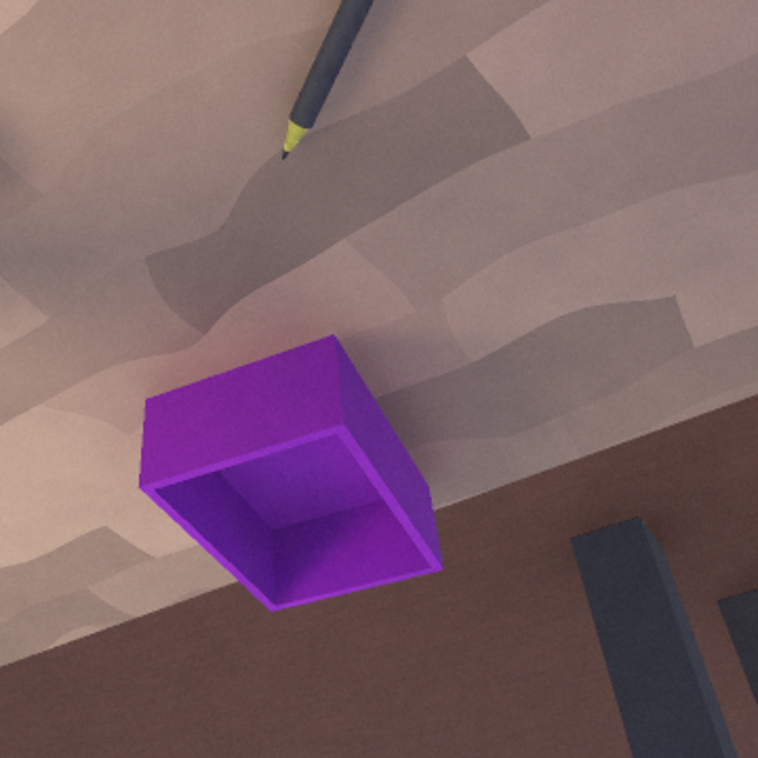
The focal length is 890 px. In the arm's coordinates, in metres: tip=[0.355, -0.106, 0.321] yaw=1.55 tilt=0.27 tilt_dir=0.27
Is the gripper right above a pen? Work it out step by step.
Pen: pixel (325, 68)
Going straight down, the gripper lands: above the image
Gap right in the image ≈ 0.014 m
Gap up in the image ≈ -0.073 m
Image right, in the arm's axes = (cos(yaw), sin(yaw)) = (cos(1.55), sin(1.55)) = (0.021, 1.000)
Image up, in the arm's axes = (-sin(yaw), cos(yaw)) = (-1.000, 0.021)
Move = gap right × image right + gap up × image up = 0.014 × (0.021, 1.000) + (-0.073) × (-1.000, 0.021) = (0.073, 0.012) m
Goal = tip + move = (0.355, -0.106) + (0.073, 0.012) = (0.428, -0.094) m
Distance to move = √(0.073² + 0.012²) = 0.074 m
Lined up (within 0.02 m)? 0.074 ≥ 0.02, so no
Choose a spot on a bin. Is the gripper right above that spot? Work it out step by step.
Bin: pixel (295, 495)
Going straight down, the gripper lands: above the image
Gap right in the image ≈ 0.013 m
Gap up in the image ≈ -0.352 m
Image right, in the arm's axes = (cos(yaw), sin(yaw)) = (cos(1.55), sin(1.55)) = (0.021, 1.000)
Image up, in the arm's axes = (-sin(yaw), cos(yaw)) = (-1.000, 0.021)
Move = gap right × image right + gap up × image up = 0.013 × (0.021, 1.000) + (-0.352) × (-1.000, 0.021) = (0.352, 0.006) m
Goal = tip + move = (0.355, -0.106) + (0.352, 0.006) = (0.707, -0.100) m
Distance to move = √(0.352² + 0.006²) = 0.352 m
Lined up (within 0.02 m)? 0.352 ≥ 0.02, so no
